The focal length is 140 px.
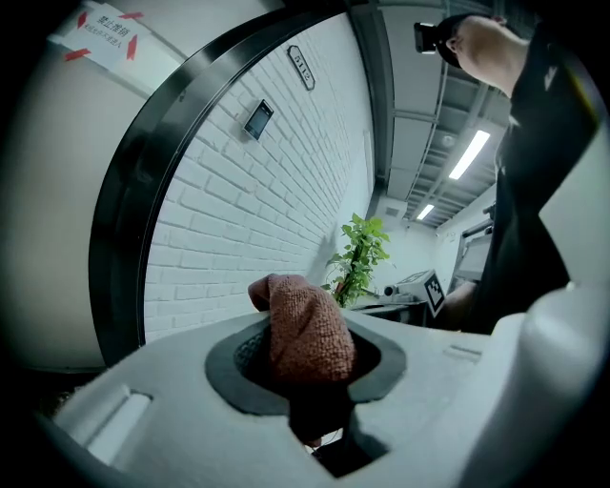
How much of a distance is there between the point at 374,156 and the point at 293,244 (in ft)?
9.530

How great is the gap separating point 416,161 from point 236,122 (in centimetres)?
284.9

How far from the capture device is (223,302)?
553 mm

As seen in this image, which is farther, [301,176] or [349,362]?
[301,176]

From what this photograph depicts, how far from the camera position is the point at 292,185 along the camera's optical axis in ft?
2.389

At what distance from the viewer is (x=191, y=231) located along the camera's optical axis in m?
0.372

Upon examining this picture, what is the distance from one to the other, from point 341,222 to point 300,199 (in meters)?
0.999

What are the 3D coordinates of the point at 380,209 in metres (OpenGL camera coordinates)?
(2.140, 0.948, -3.768)

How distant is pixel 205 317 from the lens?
481mm

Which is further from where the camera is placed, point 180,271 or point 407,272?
point 407,272

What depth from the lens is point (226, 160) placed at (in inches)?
15.58

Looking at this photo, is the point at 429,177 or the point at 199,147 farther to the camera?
the point at 429,177

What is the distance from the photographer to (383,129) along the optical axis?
1.888 metres

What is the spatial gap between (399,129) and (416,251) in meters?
4.500

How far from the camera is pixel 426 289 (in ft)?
0.573

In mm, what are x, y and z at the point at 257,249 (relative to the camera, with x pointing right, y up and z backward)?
(-224, -32, -656)

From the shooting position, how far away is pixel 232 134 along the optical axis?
37.4 cm
